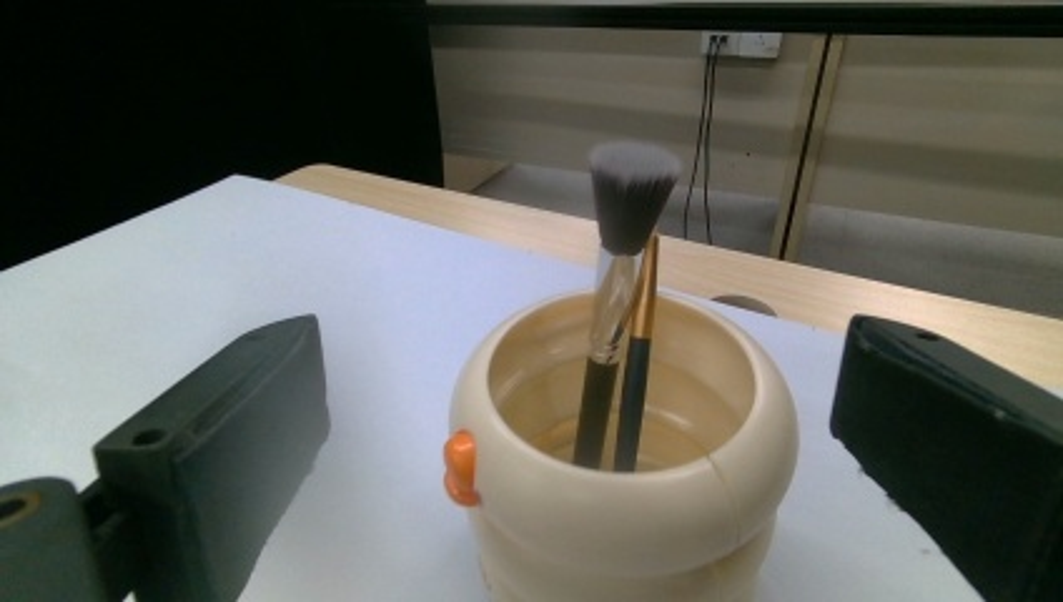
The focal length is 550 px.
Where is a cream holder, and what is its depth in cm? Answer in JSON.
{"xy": [655, 533], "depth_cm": 13.0}
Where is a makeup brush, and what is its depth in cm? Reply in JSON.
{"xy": [633, 166], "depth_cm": 15.2}
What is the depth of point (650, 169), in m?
0.151
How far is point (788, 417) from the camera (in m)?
0.149
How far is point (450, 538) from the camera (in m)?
0.226
